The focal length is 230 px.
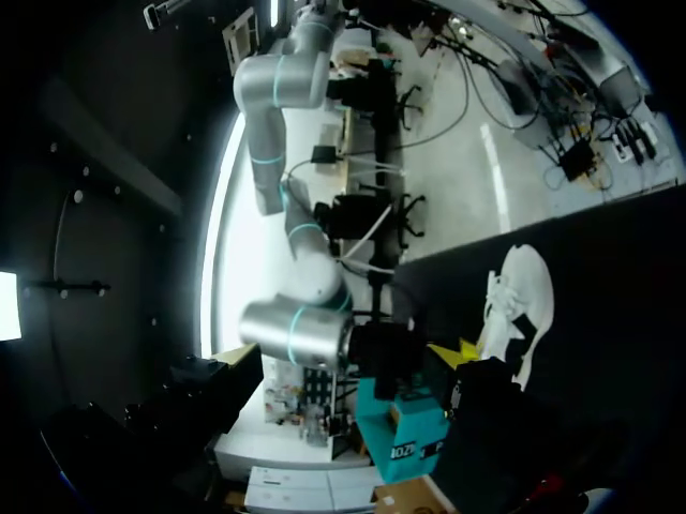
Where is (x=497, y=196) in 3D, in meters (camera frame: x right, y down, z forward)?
(0.982, -0.433, 1.170)

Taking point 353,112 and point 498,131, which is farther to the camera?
point 353,112

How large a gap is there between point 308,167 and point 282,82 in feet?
10.822

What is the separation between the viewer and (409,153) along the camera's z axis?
251.6cm

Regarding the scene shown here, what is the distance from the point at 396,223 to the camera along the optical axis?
8.263 ft

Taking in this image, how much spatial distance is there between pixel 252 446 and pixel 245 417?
0.532 metres

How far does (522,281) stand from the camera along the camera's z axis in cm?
27.5

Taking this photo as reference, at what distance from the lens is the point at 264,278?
307.5 cm

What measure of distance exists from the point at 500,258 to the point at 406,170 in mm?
2562

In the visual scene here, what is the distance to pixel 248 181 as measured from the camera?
316.7cm

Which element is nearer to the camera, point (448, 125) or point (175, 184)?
point (448, 125)

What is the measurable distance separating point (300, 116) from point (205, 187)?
2.089 meters

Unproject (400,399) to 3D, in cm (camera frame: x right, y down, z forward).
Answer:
(13.8, 34.2, 48.2)

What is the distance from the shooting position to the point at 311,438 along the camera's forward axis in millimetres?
2755

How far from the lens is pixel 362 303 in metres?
3.289

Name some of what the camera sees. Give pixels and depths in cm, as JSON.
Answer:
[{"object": "shoe", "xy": [520, 305], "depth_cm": 26.7}]

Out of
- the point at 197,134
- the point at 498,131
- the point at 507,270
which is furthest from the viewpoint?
the point at 197,134

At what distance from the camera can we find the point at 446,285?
22.73 inches
